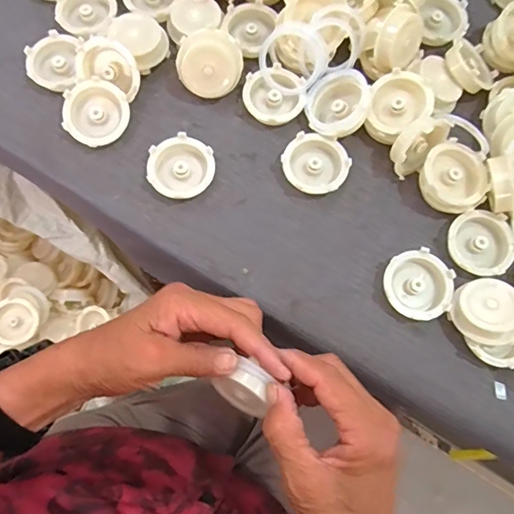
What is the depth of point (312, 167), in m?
0.412
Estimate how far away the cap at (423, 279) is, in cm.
39.4
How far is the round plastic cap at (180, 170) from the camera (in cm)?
41.5
